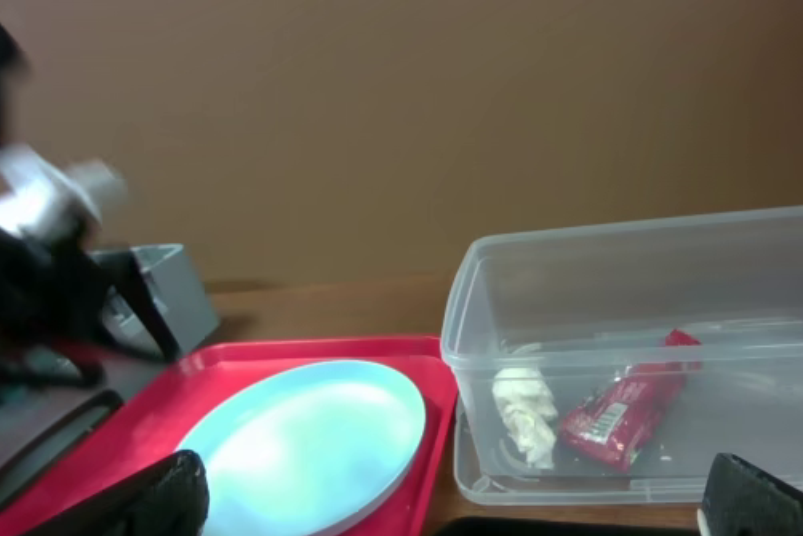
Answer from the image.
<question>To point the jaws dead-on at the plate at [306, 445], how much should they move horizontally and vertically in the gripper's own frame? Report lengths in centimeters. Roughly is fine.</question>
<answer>left by 11 cm / down by 20 cm</answer>
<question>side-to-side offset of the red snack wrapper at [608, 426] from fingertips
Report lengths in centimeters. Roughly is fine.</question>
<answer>right by 8 cm</answer>
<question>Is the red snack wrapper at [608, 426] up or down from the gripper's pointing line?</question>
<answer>down</answer>
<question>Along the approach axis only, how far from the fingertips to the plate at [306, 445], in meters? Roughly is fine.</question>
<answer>0.23 m</answer>
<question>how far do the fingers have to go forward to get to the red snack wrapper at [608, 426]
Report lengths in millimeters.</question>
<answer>158 mm</answer>
